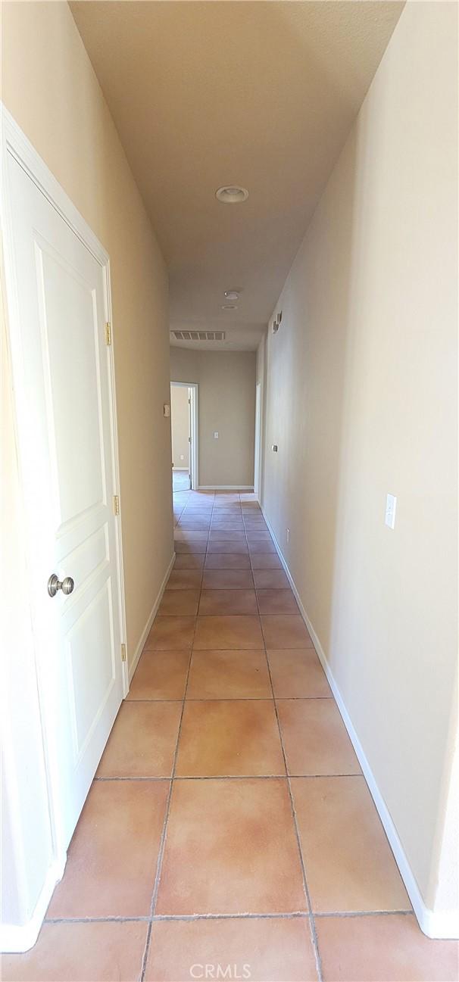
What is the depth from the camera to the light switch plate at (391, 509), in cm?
135.1
